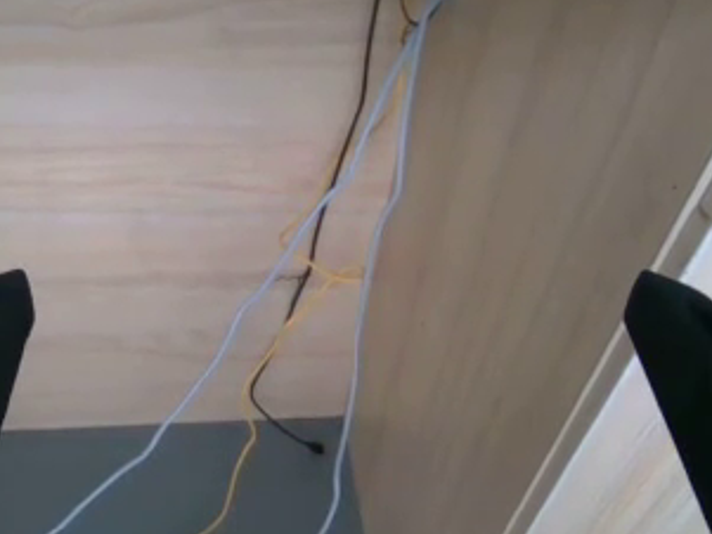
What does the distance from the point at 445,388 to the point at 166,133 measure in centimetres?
41.2

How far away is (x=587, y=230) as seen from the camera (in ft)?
1.679

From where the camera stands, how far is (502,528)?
0.637m

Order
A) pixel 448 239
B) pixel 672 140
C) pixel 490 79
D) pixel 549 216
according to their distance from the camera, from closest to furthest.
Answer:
pixel 672 140 < pixel 549 216 < pixel 490 79 < pixel 448 239

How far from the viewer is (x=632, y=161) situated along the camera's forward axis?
463mm

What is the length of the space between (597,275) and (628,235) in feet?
0.128

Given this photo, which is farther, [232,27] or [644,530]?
[232,27]

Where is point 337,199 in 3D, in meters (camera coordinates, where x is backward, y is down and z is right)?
(-0.966, -0.078, -0.023)

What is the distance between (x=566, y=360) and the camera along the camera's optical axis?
1.748 feet

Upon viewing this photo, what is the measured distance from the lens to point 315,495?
1157 millimetres

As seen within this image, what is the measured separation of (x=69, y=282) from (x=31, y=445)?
12.69 inches

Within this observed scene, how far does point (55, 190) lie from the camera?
2.989 feet

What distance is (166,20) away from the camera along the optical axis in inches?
31.51

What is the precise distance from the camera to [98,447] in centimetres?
117.2

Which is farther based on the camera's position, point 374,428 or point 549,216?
point 374,428

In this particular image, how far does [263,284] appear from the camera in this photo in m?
1.051

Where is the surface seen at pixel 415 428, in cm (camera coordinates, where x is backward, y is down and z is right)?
(-88.0, 18.0, 6.5)

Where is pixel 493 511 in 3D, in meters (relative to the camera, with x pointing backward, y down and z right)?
(-0.655, 0.201, 0.112)

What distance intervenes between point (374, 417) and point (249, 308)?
0.729 feet

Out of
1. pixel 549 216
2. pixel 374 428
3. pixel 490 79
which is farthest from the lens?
pixel 374 428

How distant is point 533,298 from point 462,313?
14.9cm

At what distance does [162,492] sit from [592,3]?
89.2 cm

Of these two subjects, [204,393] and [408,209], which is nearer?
[408,209]
